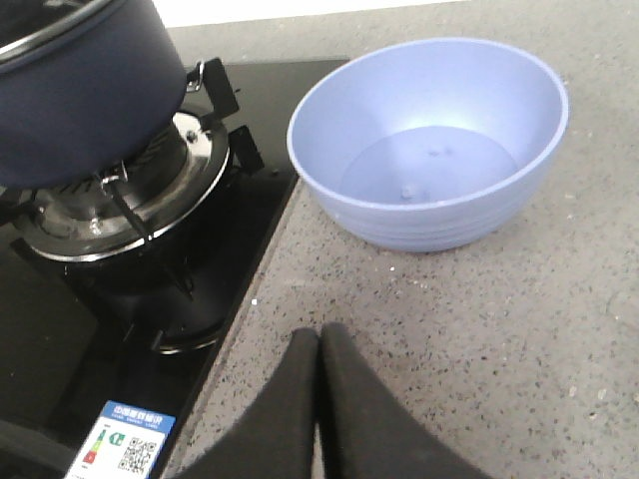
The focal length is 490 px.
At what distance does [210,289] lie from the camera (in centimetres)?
30.7

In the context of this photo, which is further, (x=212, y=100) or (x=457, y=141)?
(x=212, y=100)

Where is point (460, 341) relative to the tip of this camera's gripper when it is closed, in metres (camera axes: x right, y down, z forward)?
(0.069, 0.026, 0.133)

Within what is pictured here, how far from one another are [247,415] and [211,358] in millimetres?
208

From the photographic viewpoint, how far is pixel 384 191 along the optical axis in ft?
1.030

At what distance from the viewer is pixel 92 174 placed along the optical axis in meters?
0.308

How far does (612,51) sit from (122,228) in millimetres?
393

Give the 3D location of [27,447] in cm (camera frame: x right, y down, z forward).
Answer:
(-15.7, 11.6, 26.0)

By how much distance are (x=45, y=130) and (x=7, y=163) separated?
3.6 cm

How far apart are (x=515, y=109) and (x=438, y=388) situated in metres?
0.176

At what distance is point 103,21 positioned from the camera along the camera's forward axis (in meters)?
0.270

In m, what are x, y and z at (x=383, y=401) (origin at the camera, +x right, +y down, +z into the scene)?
(0.010, 0.028, 0.080)

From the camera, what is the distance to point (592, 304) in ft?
0.811

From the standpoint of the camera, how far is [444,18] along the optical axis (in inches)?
18.82

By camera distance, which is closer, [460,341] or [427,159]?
[460,341]

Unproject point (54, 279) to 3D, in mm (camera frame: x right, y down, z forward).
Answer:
(-186, 35, 342)

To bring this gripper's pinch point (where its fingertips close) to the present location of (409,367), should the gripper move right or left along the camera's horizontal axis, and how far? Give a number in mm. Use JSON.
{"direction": "right", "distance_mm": 43}

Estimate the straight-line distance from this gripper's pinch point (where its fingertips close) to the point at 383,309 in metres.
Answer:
0.160

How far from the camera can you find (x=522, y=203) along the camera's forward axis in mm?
241

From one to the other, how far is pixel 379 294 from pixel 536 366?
3.44 inches

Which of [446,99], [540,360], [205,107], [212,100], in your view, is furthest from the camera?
[205,107]

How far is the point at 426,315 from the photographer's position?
0.264m

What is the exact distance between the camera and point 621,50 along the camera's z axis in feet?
1.250

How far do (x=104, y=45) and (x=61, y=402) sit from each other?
20.0 cm

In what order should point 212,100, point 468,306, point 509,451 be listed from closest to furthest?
point 509,451 → point 468,306 → point 212,100

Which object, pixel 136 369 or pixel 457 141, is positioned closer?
pixel 136 369

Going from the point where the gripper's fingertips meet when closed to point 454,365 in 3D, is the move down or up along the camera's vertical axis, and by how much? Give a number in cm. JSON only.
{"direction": "down", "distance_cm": 3.6}
